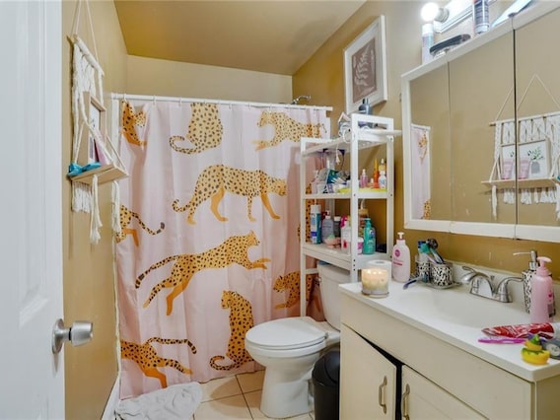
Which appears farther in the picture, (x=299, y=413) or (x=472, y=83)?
(x=299, y=413)

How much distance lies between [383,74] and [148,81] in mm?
1942

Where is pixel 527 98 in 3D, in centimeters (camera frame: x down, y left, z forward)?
(-37, -83, 109)

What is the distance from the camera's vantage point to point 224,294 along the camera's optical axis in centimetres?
226

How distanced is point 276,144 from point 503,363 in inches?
73.5

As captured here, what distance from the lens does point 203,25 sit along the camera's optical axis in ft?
7.42

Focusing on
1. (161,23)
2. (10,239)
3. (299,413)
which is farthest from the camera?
(161,23)

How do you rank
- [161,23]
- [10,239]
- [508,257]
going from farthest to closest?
[161,23] → [508,257] → [10,239]

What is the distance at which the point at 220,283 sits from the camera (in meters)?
2.25

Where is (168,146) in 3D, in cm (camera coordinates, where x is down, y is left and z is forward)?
(-41, 71, 215)

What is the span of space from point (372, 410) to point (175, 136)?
1833 millimetres

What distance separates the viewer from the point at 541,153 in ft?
3.43

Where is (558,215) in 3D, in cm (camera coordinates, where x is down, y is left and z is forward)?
(2, -85, 99)

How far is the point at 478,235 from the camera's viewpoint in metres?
1.25

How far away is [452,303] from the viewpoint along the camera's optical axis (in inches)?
47.8

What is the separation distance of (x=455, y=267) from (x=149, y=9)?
225cm

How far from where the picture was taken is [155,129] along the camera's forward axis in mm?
2133

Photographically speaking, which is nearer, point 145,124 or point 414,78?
point 414,78

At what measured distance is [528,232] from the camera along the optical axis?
1.06 meters

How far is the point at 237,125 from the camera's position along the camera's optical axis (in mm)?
2268

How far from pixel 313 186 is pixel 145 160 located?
42.2 inches

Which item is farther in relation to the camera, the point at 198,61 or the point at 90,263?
the point at 198,61

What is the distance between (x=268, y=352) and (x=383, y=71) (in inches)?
63.8
